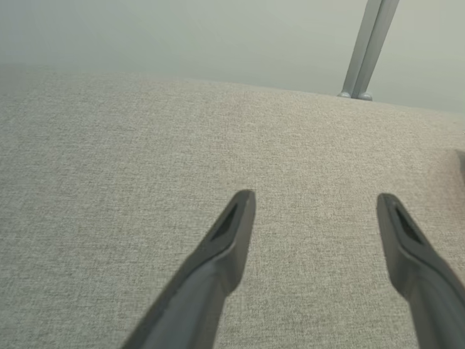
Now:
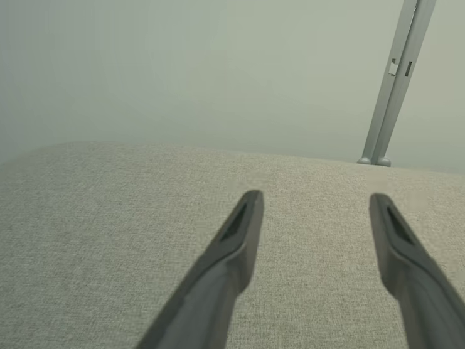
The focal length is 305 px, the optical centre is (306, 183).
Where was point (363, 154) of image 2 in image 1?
[343, 88]
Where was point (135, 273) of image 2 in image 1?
[65, 223]
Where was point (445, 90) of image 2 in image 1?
[436, 16]
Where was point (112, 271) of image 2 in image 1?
[34, 221]
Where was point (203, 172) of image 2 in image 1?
[154, 102]
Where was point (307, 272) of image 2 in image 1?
[277, 219]
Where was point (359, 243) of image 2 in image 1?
[336, 185]
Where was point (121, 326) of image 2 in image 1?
[46, 288]
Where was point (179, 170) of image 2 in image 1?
[123, 99]
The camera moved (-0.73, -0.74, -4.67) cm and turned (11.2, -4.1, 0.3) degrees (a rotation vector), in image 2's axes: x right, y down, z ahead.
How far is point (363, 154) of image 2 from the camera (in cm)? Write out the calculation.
Match in image 1: (343, 88)
Lens distortion: small
With the camera's turn undone = (343, 88) rotated by (-11.2, 4.1, -0.3) degrees = (363, 150)
Disparity in y = 150 - 154 = -4 px, too small to triangulate
Depth ≈ 85.9 cm
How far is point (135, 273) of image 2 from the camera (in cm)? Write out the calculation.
Match in image 1: (65, 223)
Lens distortion: too large to triangulate
Depth ≈ 25.3 cm
